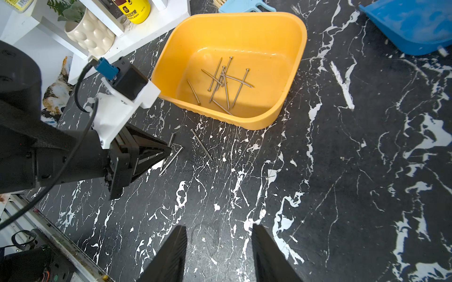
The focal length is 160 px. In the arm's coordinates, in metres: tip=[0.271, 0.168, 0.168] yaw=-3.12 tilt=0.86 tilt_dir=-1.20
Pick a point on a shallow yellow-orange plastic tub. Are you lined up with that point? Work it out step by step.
Shallow yellow-orange plastic tub: pixel (262, 38)
Going straight down, the gripper lands at: (258, 214)
Gap right in the picture ~ 0.031 m
Gap up in the picture ~ 0.263 m
Picture right, in the arm's axes = (cos(yaw), sin(yaw)) = (cos(-3.12), sin(-3.12)) = (-1.000, -0.022)
Picture up, in the arm's axes = (-sin(yaw), cos(yaw)) = (0.022, -1.000)
Move = gap right * picture right + gap up * picture up = 0.031 * (-1.000, -0.022) + 0.263 * (0.022, -1.000) = (-0.025, -0.264) m
New position = tip + move = (0.271, 0.168) + (-0.025, -0.264) = (0.246, -0.096) m
Length of the move = sqrt((-0.025)**2 + (-0.264)**2) = 0.265 m
Lined up (within 0.02 m)? 0.265 >= 0.02, so no
